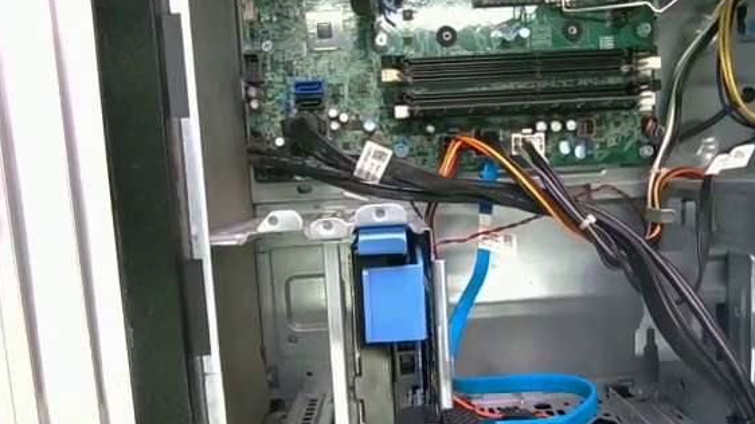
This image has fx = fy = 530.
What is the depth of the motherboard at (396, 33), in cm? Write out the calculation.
Actual size: about 24.4 cm
Endpoints: (242, 33), (653, 33)
Size in pixels = 653 - 242 = 411 px
Distance from the camera = focal length * actual size / size in pixels = 530 * 24.4 / 411 = 31.5 cm
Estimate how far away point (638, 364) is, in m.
0.35
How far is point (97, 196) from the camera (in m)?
0.16
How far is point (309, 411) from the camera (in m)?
0.31
